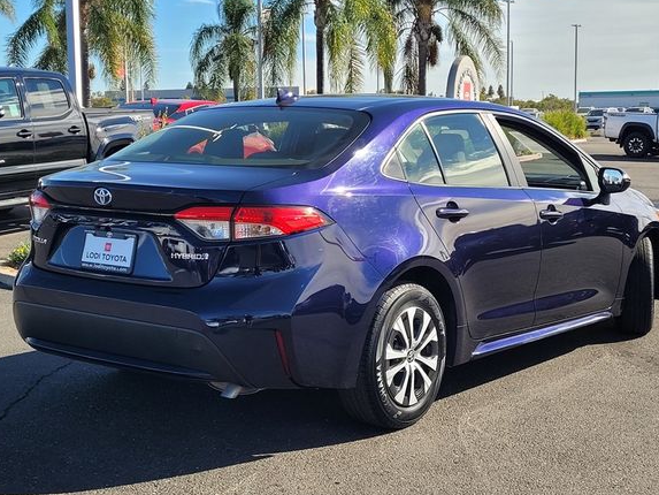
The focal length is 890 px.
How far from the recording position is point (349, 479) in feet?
12.3

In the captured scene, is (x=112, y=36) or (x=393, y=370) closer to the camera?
(x=393, y=370)

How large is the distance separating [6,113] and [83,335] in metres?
7.06

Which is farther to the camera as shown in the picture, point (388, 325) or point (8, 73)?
point (8, 73)

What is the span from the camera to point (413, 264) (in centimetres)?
419

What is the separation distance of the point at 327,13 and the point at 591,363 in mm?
20899

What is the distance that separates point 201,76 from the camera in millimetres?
32990

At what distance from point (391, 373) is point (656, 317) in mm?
3427

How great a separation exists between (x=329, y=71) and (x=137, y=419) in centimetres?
2162

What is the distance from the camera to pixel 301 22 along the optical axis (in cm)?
2590

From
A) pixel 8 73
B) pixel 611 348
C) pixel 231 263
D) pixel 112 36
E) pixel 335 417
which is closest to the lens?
pixel 231 263

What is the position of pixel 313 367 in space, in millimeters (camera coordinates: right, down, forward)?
(-70, 524, 3868)

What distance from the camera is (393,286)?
13.7 ft

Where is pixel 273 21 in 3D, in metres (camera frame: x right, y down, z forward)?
(-1.64, -6.59, 25.84)

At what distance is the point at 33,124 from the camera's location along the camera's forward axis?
1056 centimetres

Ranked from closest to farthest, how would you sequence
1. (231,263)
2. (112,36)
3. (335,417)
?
1. (231,263)
2. (335,417)
3. (112,36)

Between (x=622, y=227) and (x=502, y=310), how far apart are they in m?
1.39

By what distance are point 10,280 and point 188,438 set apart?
13.7ft

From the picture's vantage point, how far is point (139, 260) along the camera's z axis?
3918 millimetres

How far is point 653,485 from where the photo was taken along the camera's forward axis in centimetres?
375

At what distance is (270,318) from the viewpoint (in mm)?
3725

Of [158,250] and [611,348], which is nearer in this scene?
[158,250]

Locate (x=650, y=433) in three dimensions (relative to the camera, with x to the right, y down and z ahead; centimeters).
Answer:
(157, 91, 436)
